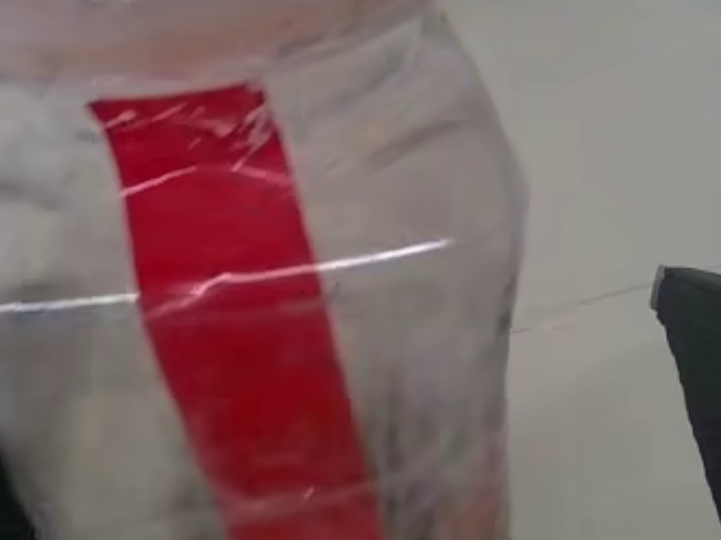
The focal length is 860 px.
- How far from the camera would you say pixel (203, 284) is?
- Around 5.9 centimeters
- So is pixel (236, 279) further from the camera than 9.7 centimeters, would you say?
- No
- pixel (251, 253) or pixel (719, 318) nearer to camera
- Pixel (251, 253)
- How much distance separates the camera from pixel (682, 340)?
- Around 9.9 centimeters
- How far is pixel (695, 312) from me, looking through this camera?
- Around 9.5 centimeters
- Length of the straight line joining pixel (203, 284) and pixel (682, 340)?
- Around 6.2 centimeters
